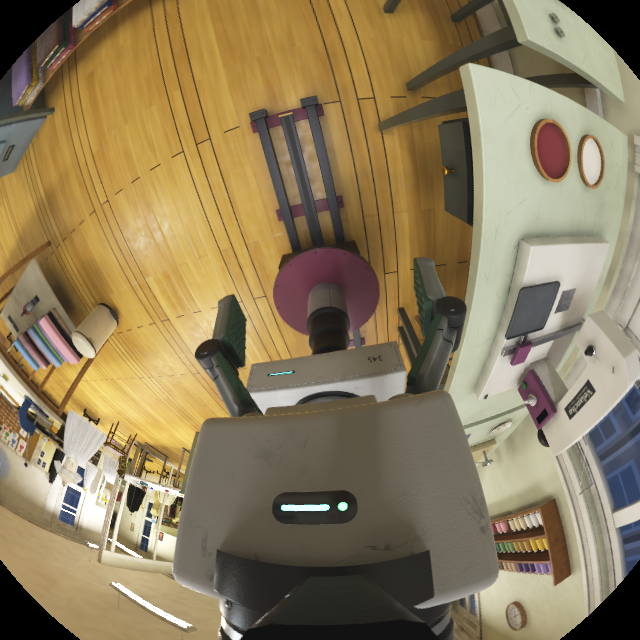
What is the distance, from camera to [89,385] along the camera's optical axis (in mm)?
2115

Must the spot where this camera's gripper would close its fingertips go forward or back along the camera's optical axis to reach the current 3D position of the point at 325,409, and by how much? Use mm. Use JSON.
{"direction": "back", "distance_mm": 90}

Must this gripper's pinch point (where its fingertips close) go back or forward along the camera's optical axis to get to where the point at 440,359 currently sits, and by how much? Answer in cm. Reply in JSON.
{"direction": "back", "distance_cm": 6.9}

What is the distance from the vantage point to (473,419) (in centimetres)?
79.0

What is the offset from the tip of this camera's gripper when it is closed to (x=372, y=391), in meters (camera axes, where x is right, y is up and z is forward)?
(0.119, -0.184, 0.375)

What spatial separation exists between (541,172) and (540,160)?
0.03 metres

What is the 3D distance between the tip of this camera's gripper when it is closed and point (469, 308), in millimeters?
438

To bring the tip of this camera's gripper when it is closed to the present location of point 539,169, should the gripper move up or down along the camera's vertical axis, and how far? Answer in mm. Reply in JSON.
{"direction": "up", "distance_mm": 251}

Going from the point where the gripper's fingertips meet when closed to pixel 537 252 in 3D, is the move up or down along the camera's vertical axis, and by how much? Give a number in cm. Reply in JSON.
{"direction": "up", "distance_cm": 11.0}

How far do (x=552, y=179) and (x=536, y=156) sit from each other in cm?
6.5

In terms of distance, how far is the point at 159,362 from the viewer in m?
1.72

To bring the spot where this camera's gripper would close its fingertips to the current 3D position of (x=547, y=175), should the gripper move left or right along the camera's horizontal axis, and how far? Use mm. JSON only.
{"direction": "right", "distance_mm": 415}

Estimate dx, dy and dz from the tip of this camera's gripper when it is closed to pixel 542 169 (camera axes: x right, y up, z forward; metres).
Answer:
(0.396, 0.252, 0.079)

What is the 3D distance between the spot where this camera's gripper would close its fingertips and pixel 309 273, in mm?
833

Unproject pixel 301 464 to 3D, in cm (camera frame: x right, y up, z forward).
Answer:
(-0.4, -3.5, 5.0)

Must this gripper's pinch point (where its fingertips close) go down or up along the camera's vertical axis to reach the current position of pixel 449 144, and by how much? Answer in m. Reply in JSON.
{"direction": "up", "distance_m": 0.357}

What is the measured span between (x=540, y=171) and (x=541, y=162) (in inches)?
0.83

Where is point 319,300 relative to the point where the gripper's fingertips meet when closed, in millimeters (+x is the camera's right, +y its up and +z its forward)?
(-5, 55, 750)

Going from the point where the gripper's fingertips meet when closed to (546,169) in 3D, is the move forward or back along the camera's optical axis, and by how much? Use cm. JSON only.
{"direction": "forward", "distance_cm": 8.2}

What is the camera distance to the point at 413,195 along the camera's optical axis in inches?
38.91
